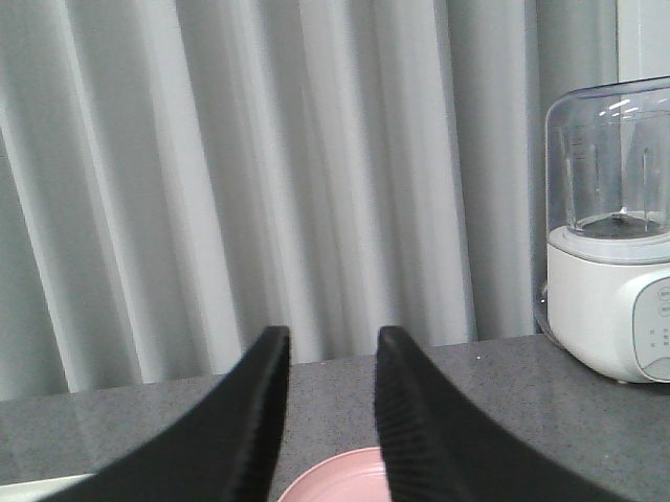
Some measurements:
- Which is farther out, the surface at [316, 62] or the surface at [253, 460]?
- The surface at [316, 62].
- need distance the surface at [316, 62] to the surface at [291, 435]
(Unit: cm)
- 50.9 centimetres.
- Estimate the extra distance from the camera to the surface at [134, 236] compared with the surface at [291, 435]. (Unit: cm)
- 16.0 centimetres.
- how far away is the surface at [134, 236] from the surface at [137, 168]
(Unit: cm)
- 10.4 centimetres.
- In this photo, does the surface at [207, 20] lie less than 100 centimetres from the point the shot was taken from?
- Yes.
